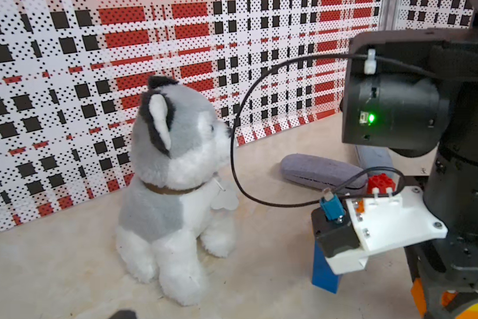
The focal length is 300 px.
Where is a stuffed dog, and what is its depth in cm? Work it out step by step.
Pixel: (177, 206)
Endpoints: (166, 295), (198, 92)
Span in the image = sqrt((198 - 166)**2 + (295 - 92)**2) = 206 px
Real span ~ 22.1 cm
Distance = focal length * real span / span in the image = 300 * 22.1 / 206 = 32.2 cm
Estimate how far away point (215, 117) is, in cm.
34.5
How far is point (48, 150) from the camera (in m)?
0.485
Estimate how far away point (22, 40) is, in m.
0.412
